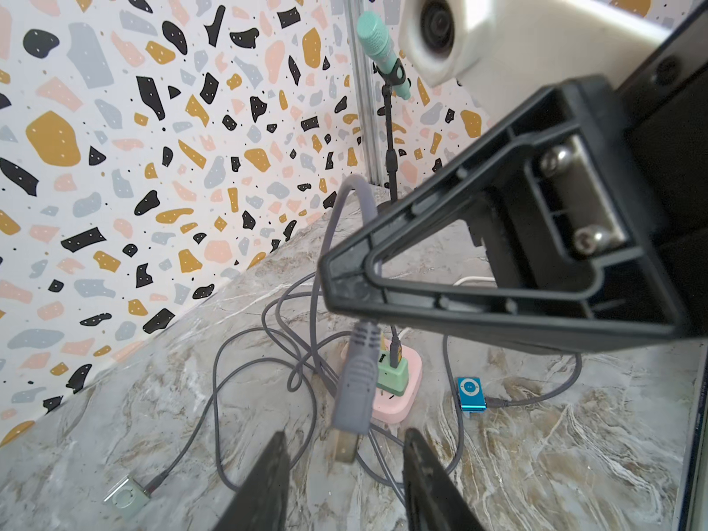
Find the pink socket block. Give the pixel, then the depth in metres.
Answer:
(406, 405), 0.367 metres

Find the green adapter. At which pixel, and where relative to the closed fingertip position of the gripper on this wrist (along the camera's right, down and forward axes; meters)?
(390,379), offset (0.047, 0.074, 0.260)

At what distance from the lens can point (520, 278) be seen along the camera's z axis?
0.093 metres

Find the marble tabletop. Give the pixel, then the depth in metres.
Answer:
(568, 460), 0.325 metres

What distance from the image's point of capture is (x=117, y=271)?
0.519 m

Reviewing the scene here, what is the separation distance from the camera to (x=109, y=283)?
0.516 metres

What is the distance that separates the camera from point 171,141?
1.725 ft

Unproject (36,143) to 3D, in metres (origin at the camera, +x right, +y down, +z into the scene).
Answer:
(-0.442, -0.159, 0.405)

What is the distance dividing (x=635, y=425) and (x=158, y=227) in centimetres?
75.2

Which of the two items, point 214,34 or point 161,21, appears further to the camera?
point 214,34

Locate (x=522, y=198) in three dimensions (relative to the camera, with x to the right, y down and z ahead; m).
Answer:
(0.047, -0.018, 0.086)

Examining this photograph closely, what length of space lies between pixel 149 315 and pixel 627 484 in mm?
748

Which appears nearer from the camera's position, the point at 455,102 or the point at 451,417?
the point at 451,417

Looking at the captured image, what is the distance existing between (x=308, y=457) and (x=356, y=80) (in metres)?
0.780

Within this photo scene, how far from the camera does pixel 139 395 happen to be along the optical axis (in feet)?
1.550

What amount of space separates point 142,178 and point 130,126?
3.00 inches

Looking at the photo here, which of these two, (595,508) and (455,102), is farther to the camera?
(455,102)

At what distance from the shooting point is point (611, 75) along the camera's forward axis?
94 mm

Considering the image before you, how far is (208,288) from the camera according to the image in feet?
2.140

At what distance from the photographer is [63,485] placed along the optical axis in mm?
384
